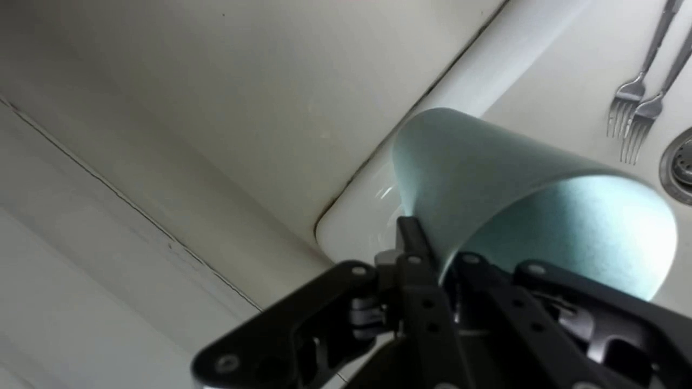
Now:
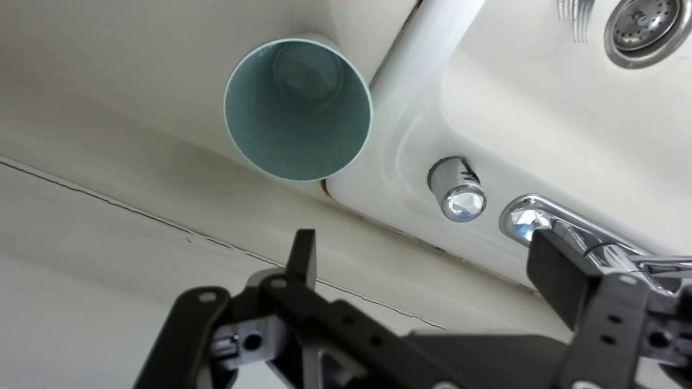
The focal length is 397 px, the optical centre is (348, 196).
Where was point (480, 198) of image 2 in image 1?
hidden
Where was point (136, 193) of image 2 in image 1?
[142, 192]
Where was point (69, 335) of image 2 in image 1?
[24, 294]
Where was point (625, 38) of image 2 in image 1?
[686, 170]
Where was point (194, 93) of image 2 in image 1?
[223, 122]
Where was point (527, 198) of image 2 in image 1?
hidden
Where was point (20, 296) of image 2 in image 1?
[5, 250]
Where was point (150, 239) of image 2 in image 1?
[135, 235]
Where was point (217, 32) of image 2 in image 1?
[251, 76]
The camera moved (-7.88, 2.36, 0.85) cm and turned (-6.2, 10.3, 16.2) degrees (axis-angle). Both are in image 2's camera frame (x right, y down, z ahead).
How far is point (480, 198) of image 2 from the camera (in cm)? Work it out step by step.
In image 1: hidden, so can't triangulate
Estimated depth ≈ 34.9 cm
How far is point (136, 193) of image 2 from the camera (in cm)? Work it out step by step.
In image 1: (142, 192)
Lens distortion: small
With the camera's turn undone = (142, 192) rotated by (6.2, -10.3, -16.2) degrees = (44, 222)
Parallax in x = 44 - 136 = -92 px
Pixels from centre = 44 - 348 = -304 px
Depth = (focal length · move right - pixels from centre · move ahead) / parallax = (397 · (-7.88) - (-304) · 0.85) / (-92) = (-3128.36 - (-258.4)) / (-92) = -2869.96 / (-92) = 31.2 cm
